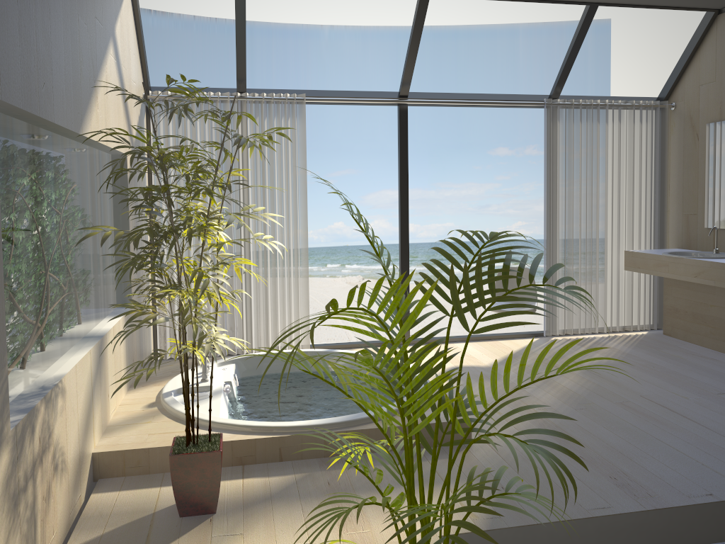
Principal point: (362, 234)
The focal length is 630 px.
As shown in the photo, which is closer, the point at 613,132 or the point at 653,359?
the point at 653,359

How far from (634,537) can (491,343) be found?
2943 mm

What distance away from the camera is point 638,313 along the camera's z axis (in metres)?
5.68

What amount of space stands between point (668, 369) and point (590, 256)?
1308 mm

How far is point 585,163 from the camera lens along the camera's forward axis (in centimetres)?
551

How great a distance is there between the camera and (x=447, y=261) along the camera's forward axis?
51.9 ft

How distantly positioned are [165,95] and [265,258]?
1471 millimetres

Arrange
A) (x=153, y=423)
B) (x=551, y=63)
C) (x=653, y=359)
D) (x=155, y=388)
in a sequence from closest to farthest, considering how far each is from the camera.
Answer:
(x=153, y=423) → (x=155, y=388) → (x=653, y=359) → (x=551, y=63)

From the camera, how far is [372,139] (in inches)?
615

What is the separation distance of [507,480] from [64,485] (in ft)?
5.99

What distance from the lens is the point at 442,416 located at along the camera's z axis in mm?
3246

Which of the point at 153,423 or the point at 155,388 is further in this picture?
the point at 155,388

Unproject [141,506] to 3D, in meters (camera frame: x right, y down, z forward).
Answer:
(-0.91, 1.12, 2.59)

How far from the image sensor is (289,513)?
8.24 feet

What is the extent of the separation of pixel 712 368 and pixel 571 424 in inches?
69.1

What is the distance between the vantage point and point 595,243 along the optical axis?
18.3 ft

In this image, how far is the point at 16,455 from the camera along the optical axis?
1.89 metres

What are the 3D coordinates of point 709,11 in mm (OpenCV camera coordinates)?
(2805, -1802, 5073)

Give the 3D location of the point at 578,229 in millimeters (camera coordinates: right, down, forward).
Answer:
(1908, -40, 5528)

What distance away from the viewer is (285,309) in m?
5.05

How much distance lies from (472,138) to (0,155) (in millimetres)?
14394

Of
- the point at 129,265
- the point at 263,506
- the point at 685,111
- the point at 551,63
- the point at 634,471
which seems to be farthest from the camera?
the point at 551,63

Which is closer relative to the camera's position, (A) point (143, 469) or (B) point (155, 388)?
(A) point (143, 469)
